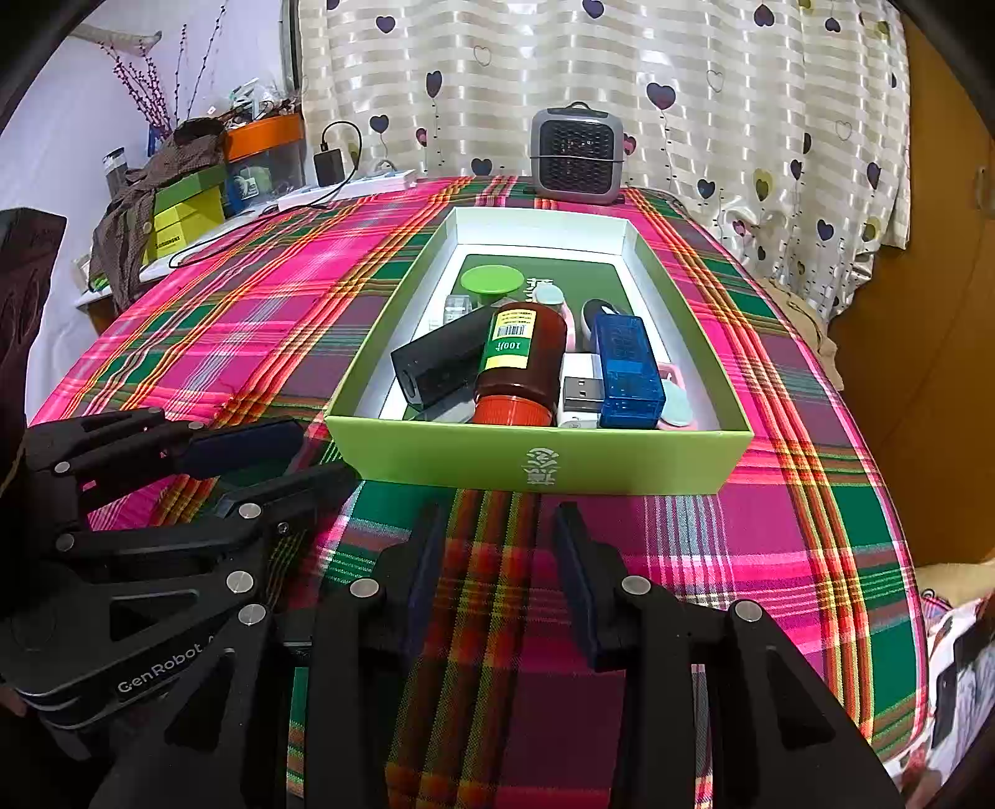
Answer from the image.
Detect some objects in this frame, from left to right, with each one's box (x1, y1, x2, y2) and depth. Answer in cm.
- clear plastic container: [228, 141, 304, 206]; 64.3 cm
- black power adapter: [313, 143, 345, 187]; 51.2 cm
- green cardboard box: [325, 208, 753, 495]; 11.9 cm
- black cylindrical object: [391, 307, 495, 411]; 15.0 cm
- green round lid: [460, 264, 525, 296]; 19.2 cm
- brown medicine bottle: [473, 302, 567, 426]; 12.7 cm
- gray portable heater: [530, 101, 623, 205]; 38.6 cm
- blue plastic card reader: [594, 313, 665, 429]; 12.2 cm

